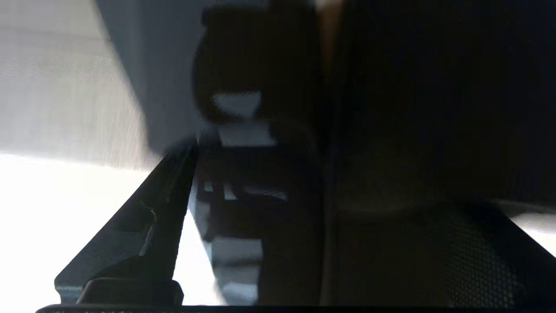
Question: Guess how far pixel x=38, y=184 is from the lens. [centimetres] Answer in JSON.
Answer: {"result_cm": 16.1}

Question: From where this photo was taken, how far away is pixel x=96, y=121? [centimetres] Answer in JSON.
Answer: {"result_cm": 15.2}

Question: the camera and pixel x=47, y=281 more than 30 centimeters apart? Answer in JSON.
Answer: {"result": false}

